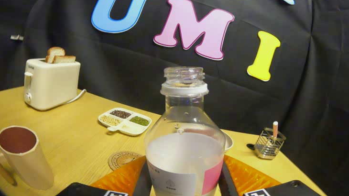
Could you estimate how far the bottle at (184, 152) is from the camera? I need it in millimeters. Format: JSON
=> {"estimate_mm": 93}
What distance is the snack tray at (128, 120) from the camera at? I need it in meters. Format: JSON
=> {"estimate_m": 0.421}
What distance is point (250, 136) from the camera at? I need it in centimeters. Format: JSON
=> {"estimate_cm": 55.0}
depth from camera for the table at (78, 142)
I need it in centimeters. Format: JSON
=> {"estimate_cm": 29.3}
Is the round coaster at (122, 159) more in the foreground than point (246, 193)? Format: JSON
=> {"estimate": false}
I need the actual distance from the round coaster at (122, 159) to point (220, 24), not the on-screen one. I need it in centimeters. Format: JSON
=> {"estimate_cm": 72.9}
